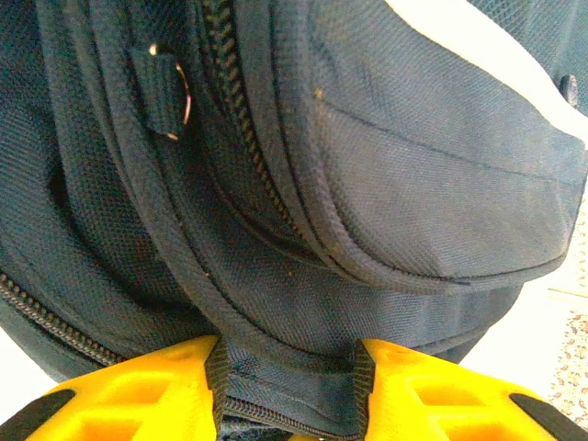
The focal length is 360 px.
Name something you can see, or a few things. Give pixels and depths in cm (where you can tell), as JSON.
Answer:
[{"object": "closed zipper", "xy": [243, 119], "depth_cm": 6.1}, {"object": "small metal ring", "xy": [188, 108]}]

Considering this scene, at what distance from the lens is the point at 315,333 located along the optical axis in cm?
9.3

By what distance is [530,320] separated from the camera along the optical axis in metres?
0.693

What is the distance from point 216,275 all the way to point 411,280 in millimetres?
45

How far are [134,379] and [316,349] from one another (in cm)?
4.4

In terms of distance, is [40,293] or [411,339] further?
[411,339]

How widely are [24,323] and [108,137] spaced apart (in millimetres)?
53

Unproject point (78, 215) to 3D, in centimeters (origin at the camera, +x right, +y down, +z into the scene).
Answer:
(-4.2, -0.2, 7.1)

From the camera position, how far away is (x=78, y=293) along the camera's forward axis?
76 mm

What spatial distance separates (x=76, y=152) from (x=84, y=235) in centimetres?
1.7

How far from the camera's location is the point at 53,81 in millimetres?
60

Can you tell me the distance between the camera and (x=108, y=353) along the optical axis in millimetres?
83

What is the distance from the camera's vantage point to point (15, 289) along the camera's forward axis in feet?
0.243

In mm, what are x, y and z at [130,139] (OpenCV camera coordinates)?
(-26, -14, 60)

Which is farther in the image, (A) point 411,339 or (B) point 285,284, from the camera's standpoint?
(A) point 411,339

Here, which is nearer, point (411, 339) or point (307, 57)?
point (307, 57)

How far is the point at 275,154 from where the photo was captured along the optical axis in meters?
0.062

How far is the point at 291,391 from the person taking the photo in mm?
103
